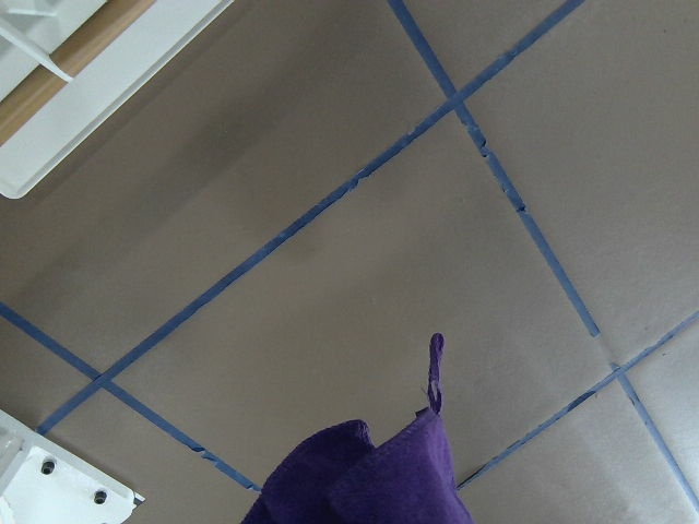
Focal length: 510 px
[INFO] pixel 72,92–pixel 180,221 distance (m): 0.119
[INFO] Euclidean distance pixel 675,178 to pixel 291,407 (m): 0.451
[INFO] depth of pixel 180,221 (m): 0.417
